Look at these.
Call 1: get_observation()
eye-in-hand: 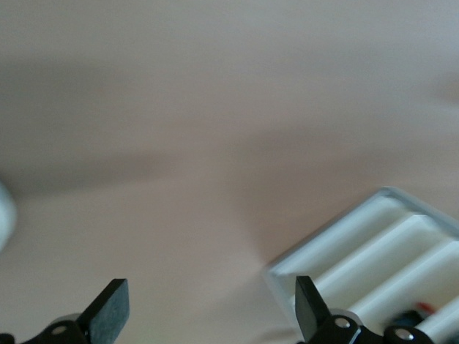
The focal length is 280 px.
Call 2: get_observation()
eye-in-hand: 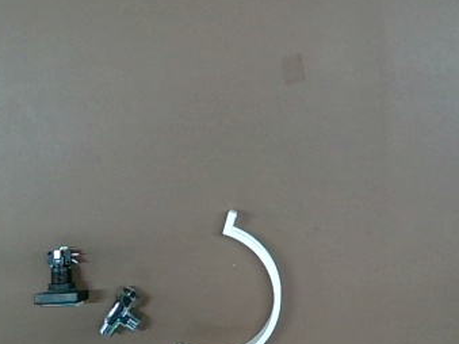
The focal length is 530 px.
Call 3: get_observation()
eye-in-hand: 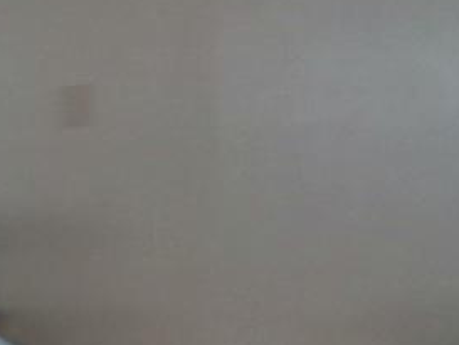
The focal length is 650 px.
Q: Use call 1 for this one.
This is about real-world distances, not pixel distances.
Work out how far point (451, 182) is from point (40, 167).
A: Close to 74.1 centimeters.
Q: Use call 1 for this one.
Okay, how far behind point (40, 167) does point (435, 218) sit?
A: by 11.0 centimeters
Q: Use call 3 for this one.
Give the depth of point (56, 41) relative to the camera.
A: Looks like 46.6 centimeters.
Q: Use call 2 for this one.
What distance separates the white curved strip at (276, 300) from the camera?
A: Its depth is about 56.9 centimeters.
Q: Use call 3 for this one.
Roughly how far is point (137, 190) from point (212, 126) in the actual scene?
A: Just about 7.2 centimeters.
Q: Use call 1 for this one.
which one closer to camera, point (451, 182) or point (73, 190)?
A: Point (73, 190) is closest.
